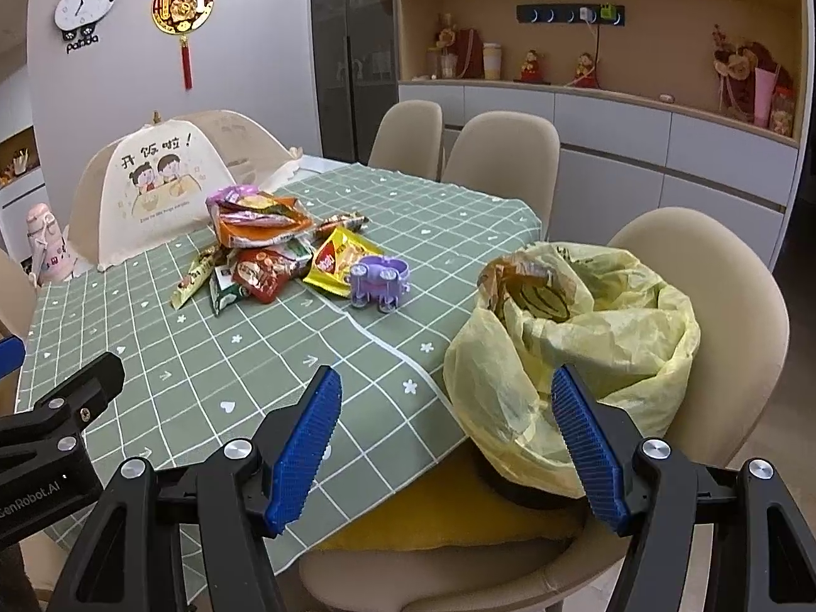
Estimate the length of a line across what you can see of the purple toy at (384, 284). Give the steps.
Real size: about 6.8 cm
Edge pixels: (350, 284), (408, 284)
Size in the image = 408 - 350 = 58 px
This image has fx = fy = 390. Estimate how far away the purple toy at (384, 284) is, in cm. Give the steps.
Depth = focal length * real size / size in the image = 390 * 6.8 / 58 = 45.7 cm
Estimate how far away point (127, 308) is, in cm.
44.2
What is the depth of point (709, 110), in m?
1.05
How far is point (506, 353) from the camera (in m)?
0.30
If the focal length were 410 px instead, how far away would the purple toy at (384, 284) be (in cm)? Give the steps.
Depth = focal length * real size / size in the image = 410 * 6.8 / 58 = 48.1 cm
